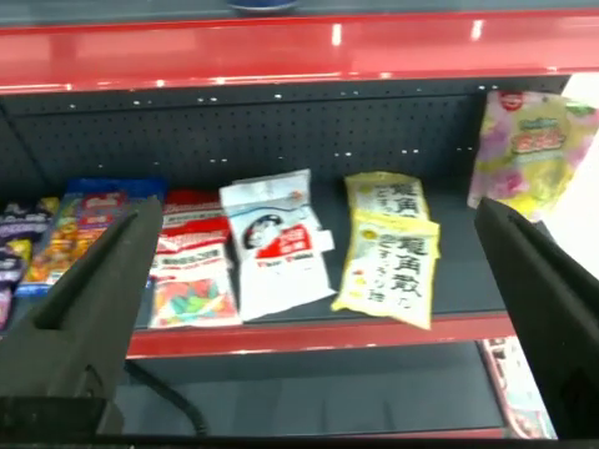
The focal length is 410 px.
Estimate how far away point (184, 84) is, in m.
0.281
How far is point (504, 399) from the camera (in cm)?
86.5
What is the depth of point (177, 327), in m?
0.572
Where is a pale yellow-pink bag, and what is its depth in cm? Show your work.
Location: (534, 149)
Opposite edges: (479, 142), (578, 164)
Apparent size = sqrt((578 - 479)**2 + (164 - 142)**2) = 101 px
Physical size ~ 15.1 cm
Distance = focal length * physical size / apparent size = 410 * 15.1 / 101 = 61.3 cm
